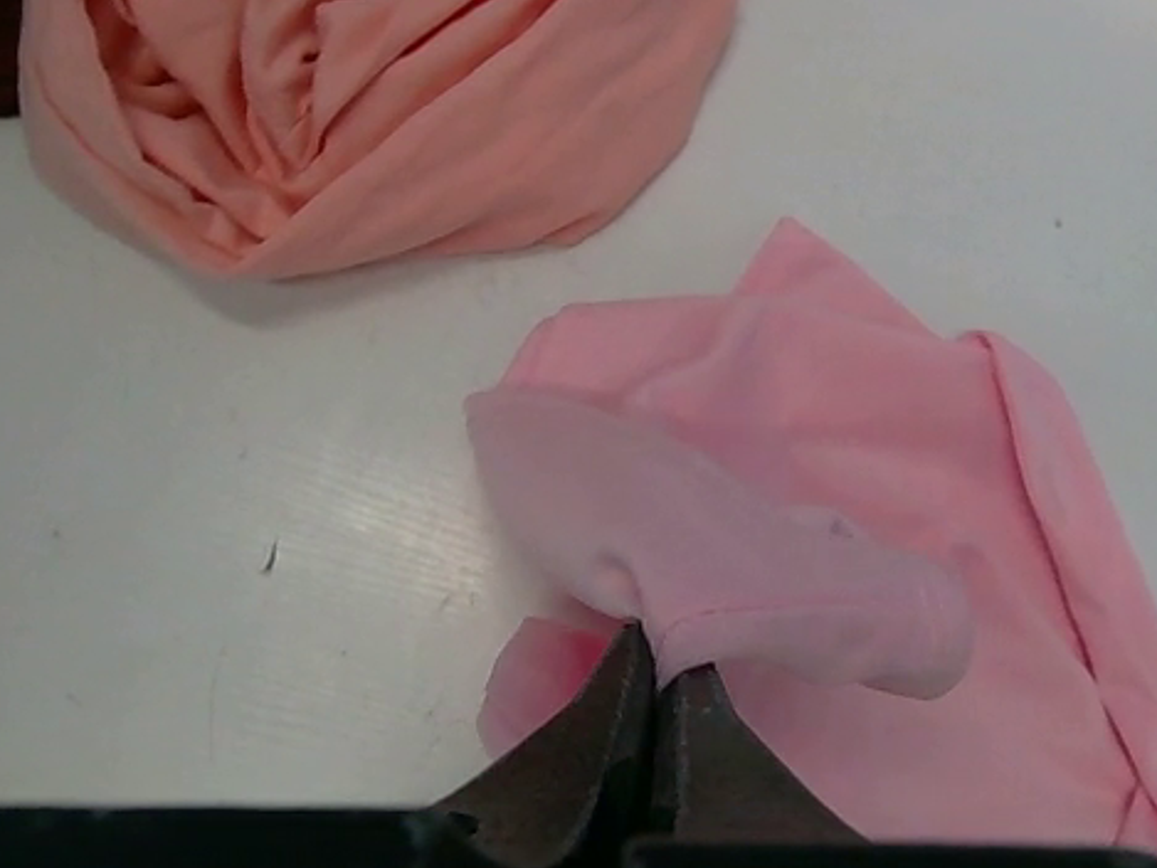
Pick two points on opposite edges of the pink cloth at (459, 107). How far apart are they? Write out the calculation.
Physical size: about 23.7 cm
Edge pixels: (23, 107), (696, 107)
Apparent size = 696 - 23 = 673 px
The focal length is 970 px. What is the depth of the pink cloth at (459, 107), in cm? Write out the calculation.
Depth = focal length * physical size / apparent size = 970 * 23.7 / 673 = 34.2 cm
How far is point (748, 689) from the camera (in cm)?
36.9
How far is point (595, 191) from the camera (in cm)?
37.0
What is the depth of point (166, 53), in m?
0.31
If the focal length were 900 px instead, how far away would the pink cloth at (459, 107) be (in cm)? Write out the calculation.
Depth = focal length * physical size / apparent size = 900 * 23.7 / 673 = 31.7 cm
